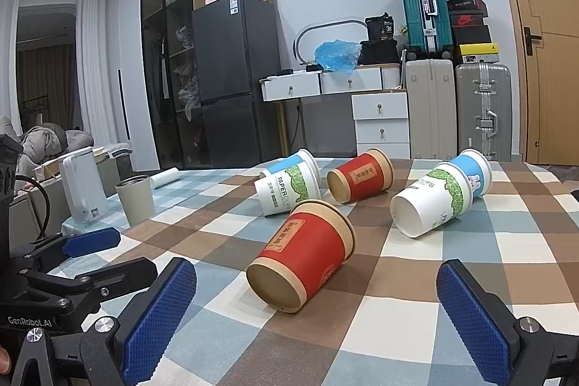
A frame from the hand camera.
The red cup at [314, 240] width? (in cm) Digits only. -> 5.9
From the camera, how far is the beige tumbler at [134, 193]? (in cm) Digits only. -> 56.0
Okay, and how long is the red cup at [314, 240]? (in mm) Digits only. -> 104
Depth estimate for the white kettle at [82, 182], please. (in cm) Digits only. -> 68.0
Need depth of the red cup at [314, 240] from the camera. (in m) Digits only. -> 0.239
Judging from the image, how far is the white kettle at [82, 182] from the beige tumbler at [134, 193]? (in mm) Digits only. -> 335
